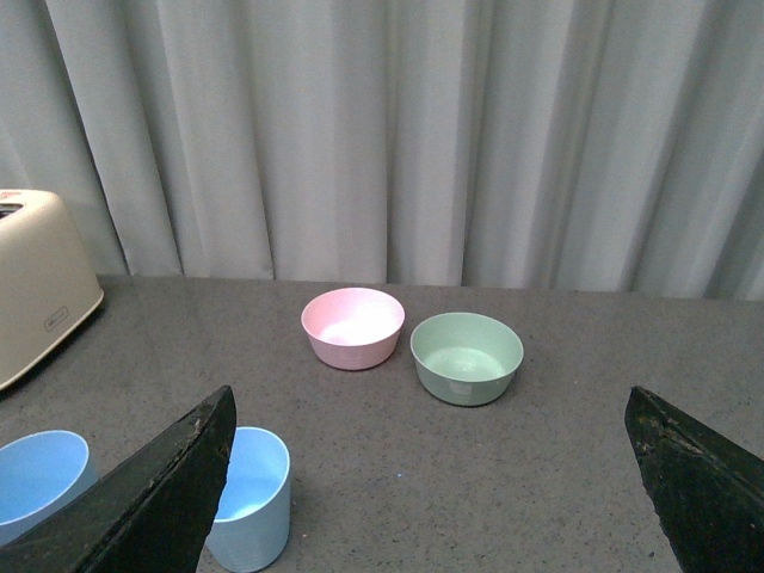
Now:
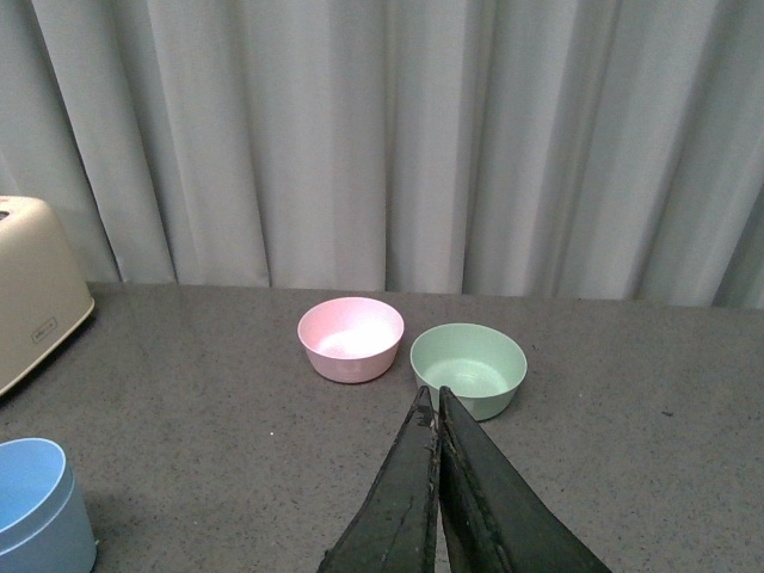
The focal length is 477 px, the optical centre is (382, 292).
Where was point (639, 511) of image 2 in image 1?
[630, 489]
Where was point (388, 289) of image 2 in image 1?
[389, 281]
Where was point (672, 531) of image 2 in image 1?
hidden
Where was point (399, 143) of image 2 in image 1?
[400, 138]
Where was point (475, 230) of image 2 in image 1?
[474, 224]
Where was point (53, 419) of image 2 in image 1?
[65, 403]
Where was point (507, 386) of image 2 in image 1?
[504, 372]
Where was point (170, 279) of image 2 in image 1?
[176, 272]
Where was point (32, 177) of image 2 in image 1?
[44, 171]
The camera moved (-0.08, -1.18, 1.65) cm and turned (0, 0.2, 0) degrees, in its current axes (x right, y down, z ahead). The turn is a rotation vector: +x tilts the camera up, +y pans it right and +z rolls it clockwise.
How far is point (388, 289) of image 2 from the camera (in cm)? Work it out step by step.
In image 1: (389, 281)
Lens distortion: small
Without the rotation = (389, 281) rotated by (0, -0.2, 0) degrees = (387, 281)
Parallax in y = 281 - 289 = -8 px, too small to triangulate
Depth ≈ 73.1 cm
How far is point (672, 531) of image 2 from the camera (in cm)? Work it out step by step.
In image 1: hidden, so can't triangulate
Depth ≈ 37.6 cm
